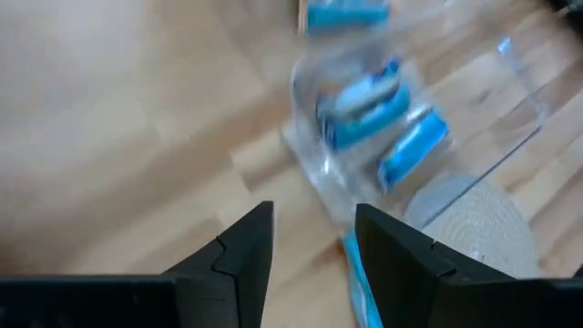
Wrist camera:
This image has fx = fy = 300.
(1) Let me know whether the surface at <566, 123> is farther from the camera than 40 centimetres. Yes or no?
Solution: Yes.
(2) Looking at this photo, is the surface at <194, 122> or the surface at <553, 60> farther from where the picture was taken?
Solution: The surface at <553, 60>.
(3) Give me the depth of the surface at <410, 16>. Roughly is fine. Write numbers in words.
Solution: Forty-two centimetres.
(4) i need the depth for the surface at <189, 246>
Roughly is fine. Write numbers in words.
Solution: Twenty-seven centimetres.
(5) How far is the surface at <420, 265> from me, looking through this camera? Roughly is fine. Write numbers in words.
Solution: Six centimetres.
